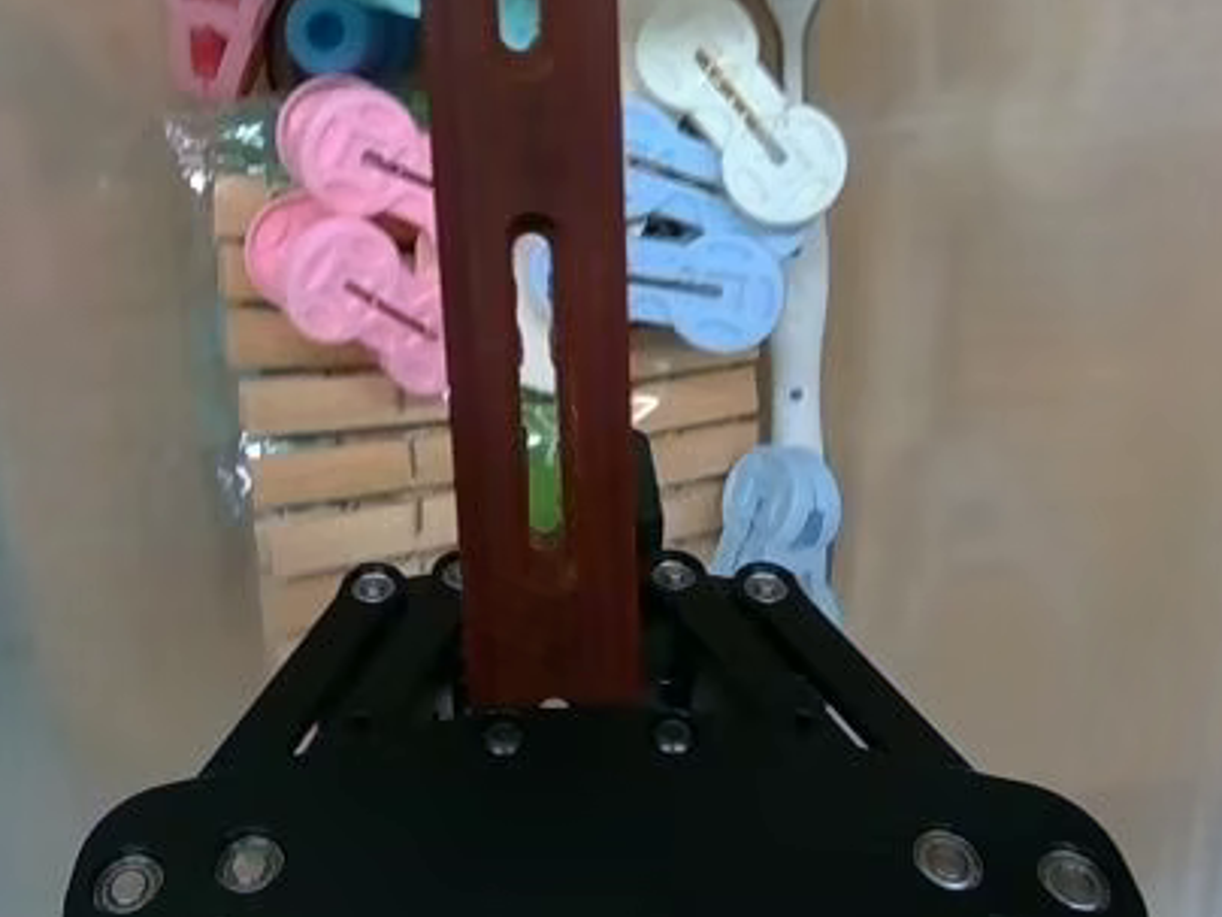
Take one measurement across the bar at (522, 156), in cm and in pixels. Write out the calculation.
Actual size ≈ 2.0 cm
Edges: (437, 160), (619, 152)
Apparent size = √((619 - 437)² + (160 - 152)²) = 182 px
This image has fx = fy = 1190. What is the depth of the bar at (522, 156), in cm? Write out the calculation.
Depth = focal length · actual size / apparent size = 1190 · 2.0 / 182 = 13.1 cm
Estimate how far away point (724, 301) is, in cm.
25.5
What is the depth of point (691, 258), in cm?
25.2
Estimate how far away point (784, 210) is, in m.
0.249
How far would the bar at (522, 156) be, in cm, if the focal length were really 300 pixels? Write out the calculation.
Depth = focal length · actual size / apparent size = 300 · 2.0 / 182 = 3.3 cm
